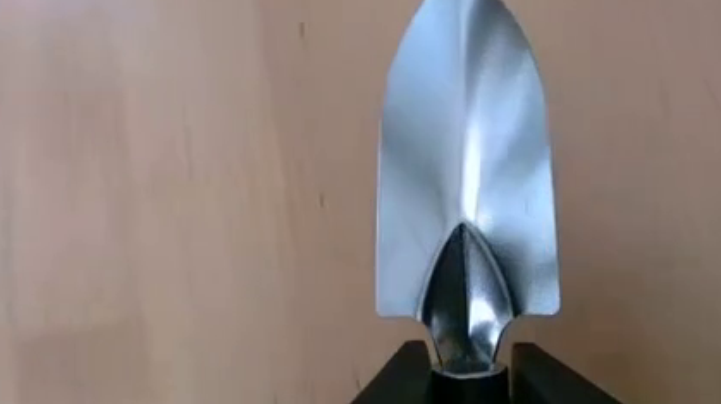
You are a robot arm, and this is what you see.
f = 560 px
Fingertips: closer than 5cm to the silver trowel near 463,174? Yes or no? Yes
